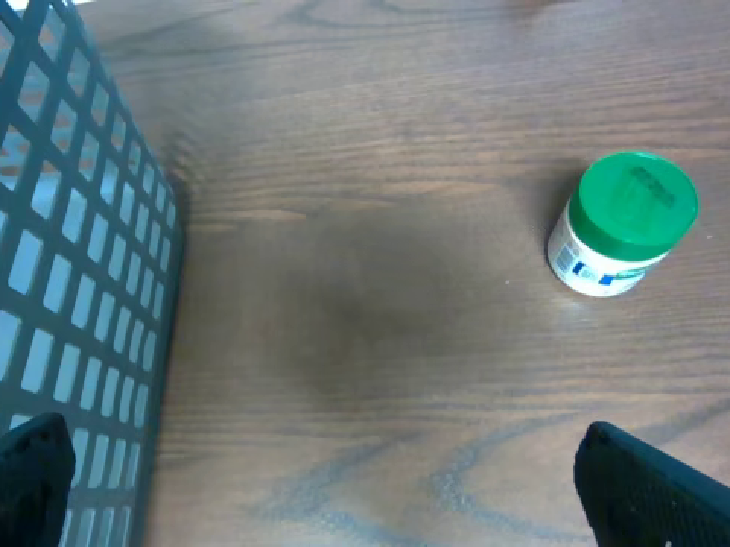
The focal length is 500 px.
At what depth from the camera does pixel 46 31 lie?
223mm

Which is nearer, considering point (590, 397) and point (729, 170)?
point (590, 397)

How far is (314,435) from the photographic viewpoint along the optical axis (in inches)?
13.40

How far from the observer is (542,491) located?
0.316m

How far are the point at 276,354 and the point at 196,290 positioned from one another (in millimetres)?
88

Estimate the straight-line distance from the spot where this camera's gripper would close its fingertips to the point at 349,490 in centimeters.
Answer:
25.5

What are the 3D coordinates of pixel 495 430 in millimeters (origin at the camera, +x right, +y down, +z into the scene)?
(86, 105, 334)

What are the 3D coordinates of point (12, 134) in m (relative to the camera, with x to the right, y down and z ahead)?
(-0.151, -0.060, 0.200)

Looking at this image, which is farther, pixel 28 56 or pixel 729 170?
pixel 729 170

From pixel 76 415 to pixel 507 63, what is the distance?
1.455 ft

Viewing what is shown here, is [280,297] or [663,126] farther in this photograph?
[663,126]

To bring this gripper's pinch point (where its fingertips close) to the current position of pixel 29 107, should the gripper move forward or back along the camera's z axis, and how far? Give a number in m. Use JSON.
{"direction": "forward", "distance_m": 0.109}

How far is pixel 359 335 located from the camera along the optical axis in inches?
14.47

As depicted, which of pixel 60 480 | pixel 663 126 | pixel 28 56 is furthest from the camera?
pixel 663 126

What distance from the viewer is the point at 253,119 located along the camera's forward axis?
462mm

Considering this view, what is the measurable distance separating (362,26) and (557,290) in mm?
326

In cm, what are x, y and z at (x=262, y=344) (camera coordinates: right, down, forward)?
(-7.8, 5.4, 37.0)

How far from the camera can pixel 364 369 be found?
357mm

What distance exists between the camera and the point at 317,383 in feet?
1.165

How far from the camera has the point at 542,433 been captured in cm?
33.1

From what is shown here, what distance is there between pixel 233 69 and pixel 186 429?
1.152 feet

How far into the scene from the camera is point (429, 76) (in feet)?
1.522

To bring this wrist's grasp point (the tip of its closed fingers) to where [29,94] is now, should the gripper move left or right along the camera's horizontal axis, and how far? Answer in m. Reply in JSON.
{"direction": "left", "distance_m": 0.139}

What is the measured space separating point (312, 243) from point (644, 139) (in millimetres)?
285

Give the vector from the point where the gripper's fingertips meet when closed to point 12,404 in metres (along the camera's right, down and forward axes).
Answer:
(-0.132, 0.018, 0.090)

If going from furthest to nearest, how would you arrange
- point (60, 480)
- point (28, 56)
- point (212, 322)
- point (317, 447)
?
point (212, 322), point (317, 447), point (28, 56), point (60, 480)

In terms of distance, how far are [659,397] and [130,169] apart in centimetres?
37.2
